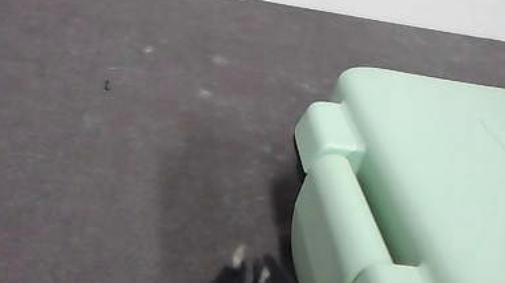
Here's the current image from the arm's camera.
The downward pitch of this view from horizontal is 30°.
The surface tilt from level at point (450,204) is 3°.
